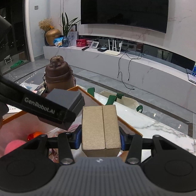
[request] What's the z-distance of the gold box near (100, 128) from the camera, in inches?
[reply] ~4.5 inches.
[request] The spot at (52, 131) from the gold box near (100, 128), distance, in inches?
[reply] ~10.2 inches.
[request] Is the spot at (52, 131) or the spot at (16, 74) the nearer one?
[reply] The spot at (52, 131).
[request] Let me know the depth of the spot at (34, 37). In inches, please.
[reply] ~76.4 inches.
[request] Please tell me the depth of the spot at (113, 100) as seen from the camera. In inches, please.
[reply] ~17.3 inches.
